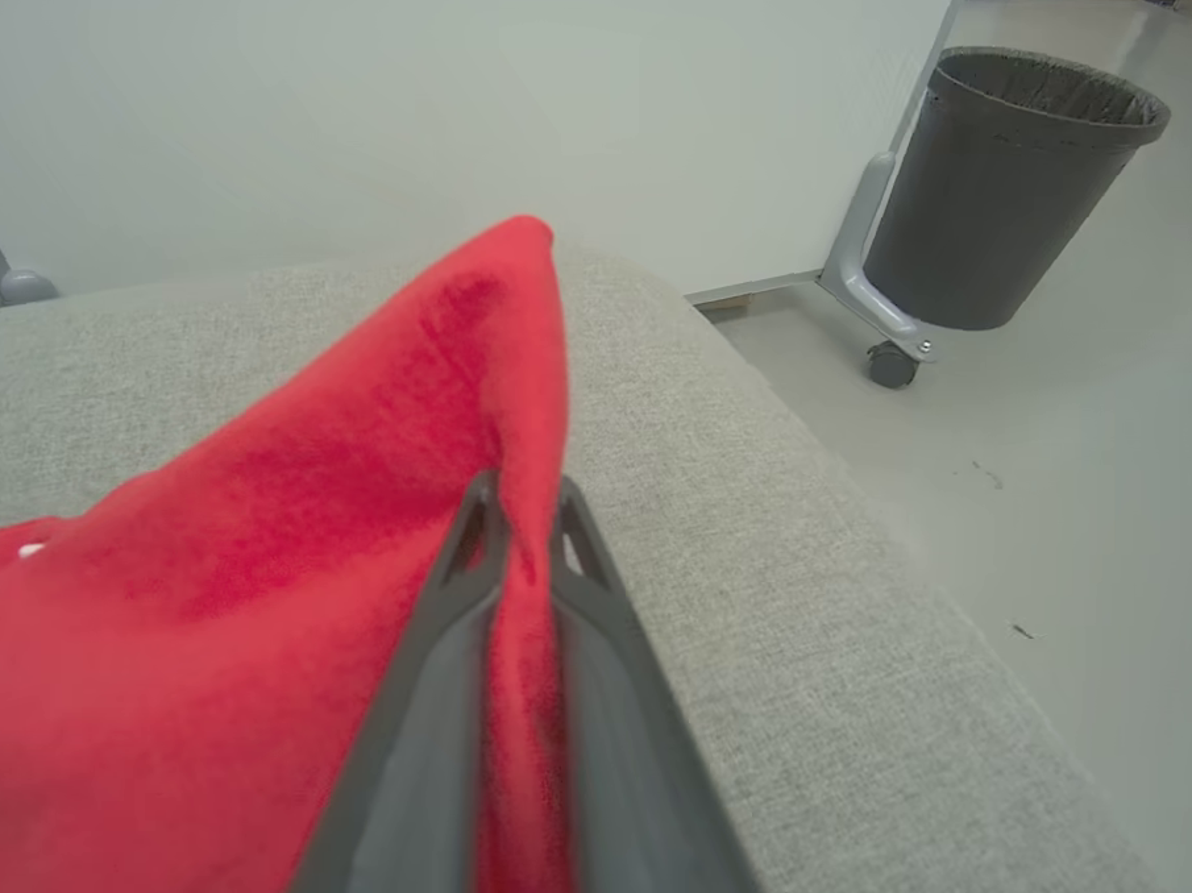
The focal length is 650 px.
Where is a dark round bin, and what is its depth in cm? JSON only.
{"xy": [1034, 124], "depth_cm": 71.6}
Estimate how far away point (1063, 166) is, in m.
0.746
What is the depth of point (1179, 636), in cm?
57.0
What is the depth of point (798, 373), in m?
0.915
